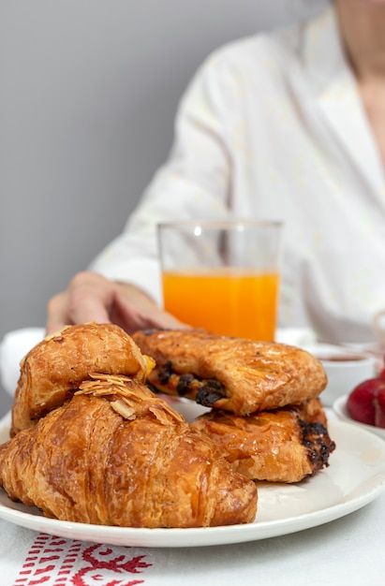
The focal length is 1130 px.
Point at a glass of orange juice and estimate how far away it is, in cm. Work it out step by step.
Location: (222, 275)
Edge pixels: (157, 231), (276, 312)
Size in pixels = sqrt((276 - 157)^2 + (312 - 231)^2) = 144 px
Physical size: about 11.2 cm
Depth = focal length * physical size / size in pixels = 1130 * 11.2 / 144 = 87.9 cm
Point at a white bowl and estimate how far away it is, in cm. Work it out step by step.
Location: (342, 369)
Edge pixels: (305, 349), (372, 377)
Size in pixels = sqrt((372 - 305)^2 + (377 - 349)^2) = 73 px
Physical size: about 5.1 cm
Depth = focal length * physical size / size in pixels = 1130 * 5.1 / 73 = 78.9 cm
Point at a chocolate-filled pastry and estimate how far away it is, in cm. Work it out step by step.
Location: (230, 371)
Edge pixels: (142, 352), (324, 386)
Size in pixels = sqrt((324 - 142)^2 + (386 - 352)^2) = 185 px
Physical size: about 10.0 cm
Depth = focal length * physical size / size in pixels = 1130 * 10.0 / 185 = 61.1 cm
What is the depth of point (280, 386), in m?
0.599
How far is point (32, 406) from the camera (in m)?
0.568
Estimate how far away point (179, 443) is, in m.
0.543
